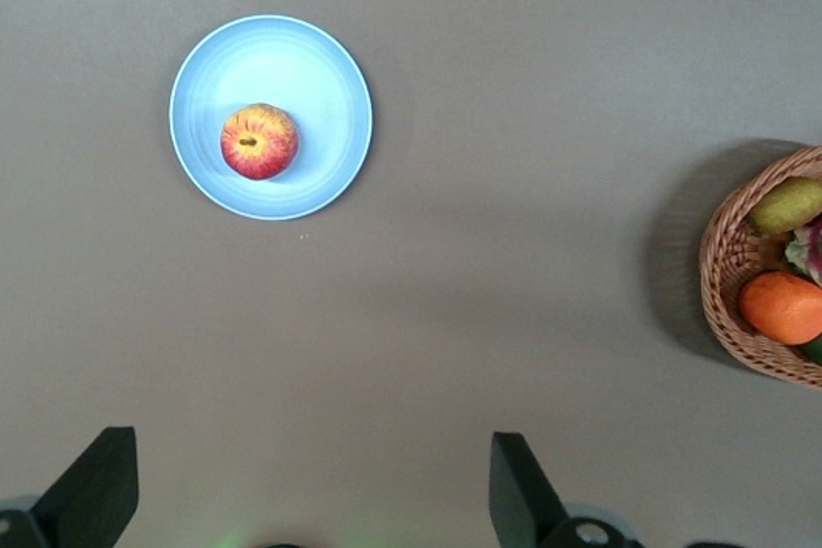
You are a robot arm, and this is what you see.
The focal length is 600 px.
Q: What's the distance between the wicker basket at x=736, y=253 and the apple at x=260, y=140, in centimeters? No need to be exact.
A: Approx. 51 cm
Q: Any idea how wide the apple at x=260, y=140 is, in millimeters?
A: Approx. 73 mm
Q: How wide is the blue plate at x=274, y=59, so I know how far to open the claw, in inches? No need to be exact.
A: Approx. 8 in
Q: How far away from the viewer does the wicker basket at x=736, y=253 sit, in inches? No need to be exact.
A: Approx. 25 in
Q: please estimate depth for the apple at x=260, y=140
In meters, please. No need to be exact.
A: Approx. 0.56 m
